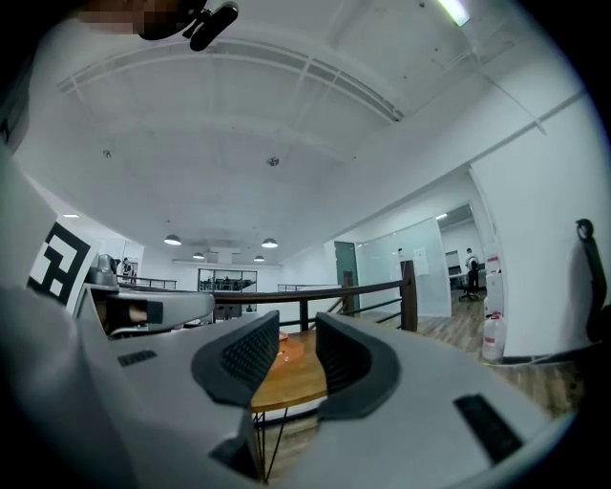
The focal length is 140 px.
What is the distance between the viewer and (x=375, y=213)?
7.117 feet

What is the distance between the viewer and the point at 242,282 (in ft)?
22.18

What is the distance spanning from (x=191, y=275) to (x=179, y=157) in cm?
556.8

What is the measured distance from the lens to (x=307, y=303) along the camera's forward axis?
1.03 meters

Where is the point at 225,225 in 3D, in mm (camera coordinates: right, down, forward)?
(-2665, -663, 4833)

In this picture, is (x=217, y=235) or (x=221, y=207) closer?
(x=221, y=207)

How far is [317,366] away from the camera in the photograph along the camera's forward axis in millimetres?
481

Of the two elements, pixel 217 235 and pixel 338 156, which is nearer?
pixel 338 156

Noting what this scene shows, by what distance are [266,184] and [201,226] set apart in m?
3.17

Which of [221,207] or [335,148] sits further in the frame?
[221,207]

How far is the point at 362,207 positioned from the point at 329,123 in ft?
5.04

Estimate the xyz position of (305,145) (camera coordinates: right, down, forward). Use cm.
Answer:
(11.1, -176.1, 227.2)

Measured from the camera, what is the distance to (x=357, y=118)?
1.78 meters

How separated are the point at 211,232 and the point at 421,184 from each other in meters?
6.22

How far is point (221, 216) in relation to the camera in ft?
14.09

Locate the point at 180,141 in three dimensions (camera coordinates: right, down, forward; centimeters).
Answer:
(-214.4, -185.1, 181.1)

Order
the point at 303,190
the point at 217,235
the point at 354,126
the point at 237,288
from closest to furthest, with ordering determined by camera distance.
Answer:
the point at 354,126
the point at 303,190
the point at 217,235
the point at 237,288

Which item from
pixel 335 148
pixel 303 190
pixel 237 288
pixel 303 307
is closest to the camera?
pixel 303 307

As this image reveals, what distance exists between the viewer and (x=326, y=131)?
81.08 inches

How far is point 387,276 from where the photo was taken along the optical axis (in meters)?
3.77

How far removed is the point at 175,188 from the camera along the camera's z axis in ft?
9.29

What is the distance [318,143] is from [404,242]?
3241 millimetres

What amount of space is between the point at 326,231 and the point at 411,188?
82.09 inches
